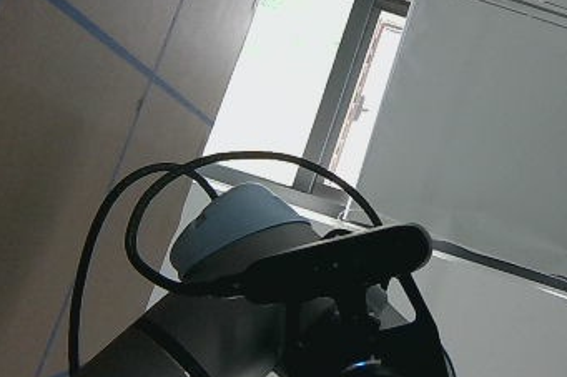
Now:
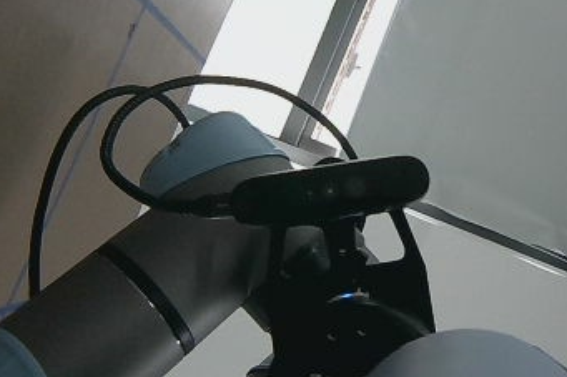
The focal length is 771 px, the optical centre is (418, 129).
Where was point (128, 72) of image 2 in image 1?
[139, 144]
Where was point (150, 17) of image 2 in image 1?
[157, 90]
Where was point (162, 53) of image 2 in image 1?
[170, 122]
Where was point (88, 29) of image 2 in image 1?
[97, 109]
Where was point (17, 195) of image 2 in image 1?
[37, 276]
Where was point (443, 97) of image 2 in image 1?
[451, 134]
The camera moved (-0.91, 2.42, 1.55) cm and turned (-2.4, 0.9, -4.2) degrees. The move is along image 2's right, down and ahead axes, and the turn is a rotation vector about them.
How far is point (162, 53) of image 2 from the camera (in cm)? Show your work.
Match in image 1: (170, 122)
Lens distortion: small
Corrected for the turn = (170, 122) rotated by (2.4, -0.9, 4.2) degrees = (159, 71)
Shift in y = 71 − 53 = 18 px
Pixels from centre = 71 − 129 = -58 px
Depth = (focal length × move down − pixels from centre × move ahead) ÷ shift = (771 × 2.42 − (-58) × 1.55) ÷ 18 = (1865.82 − (-89.9)) ÷ 18 = 1955.72 ÷ 18 = 108.7 cm
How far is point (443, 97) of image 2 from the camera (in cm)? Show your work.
Match in image 1: (451, 134)
Lens distortion: small
Corrected for the turn = (451, 134) rotated by (2.4, -0.9, 4.2) degrees = (440, 104)
Shift in y = 104 − 97 = 7 px, too small to triangulate
Estimated depth ≈ 271.4 cm
